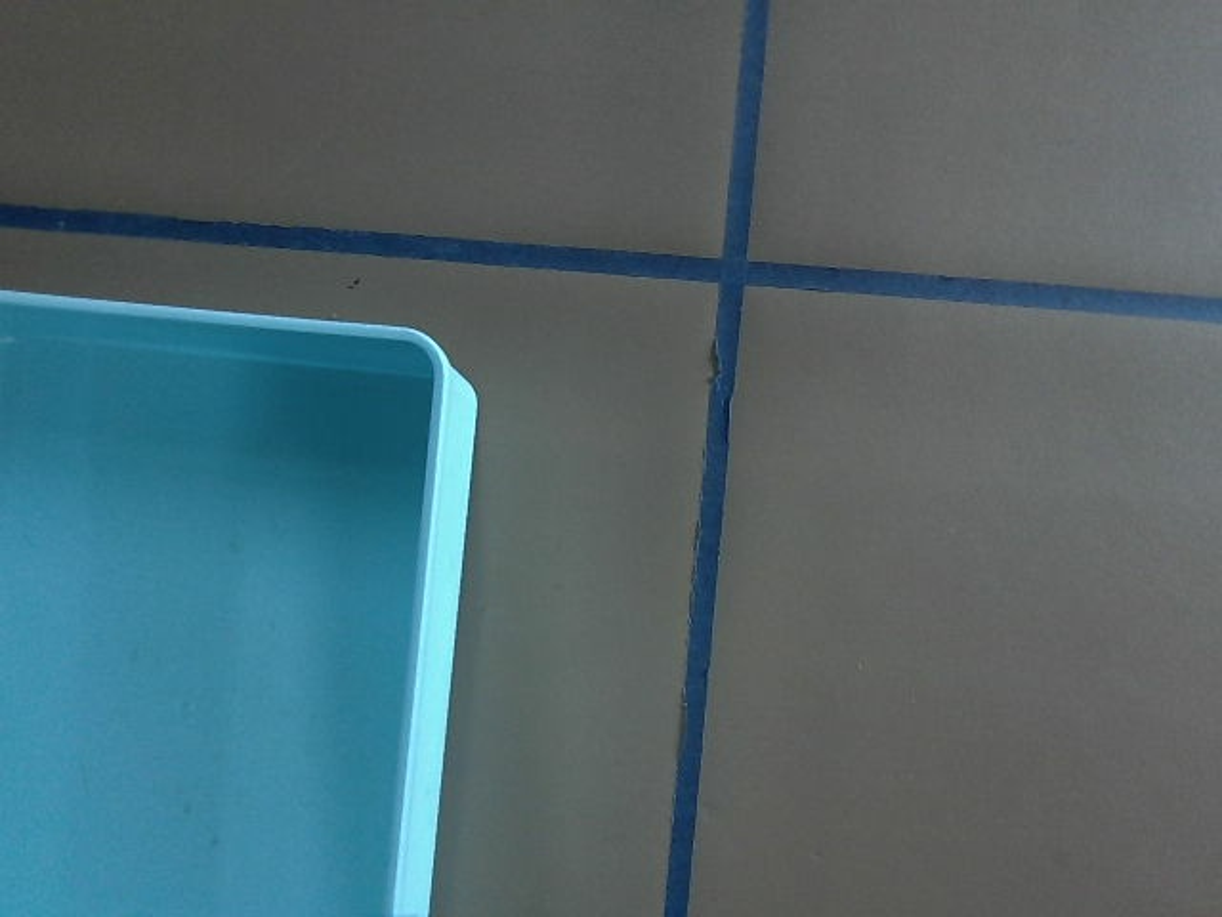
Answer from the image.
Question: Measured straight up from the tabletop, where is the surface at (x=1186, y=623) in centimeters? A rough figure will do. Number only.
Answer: 0

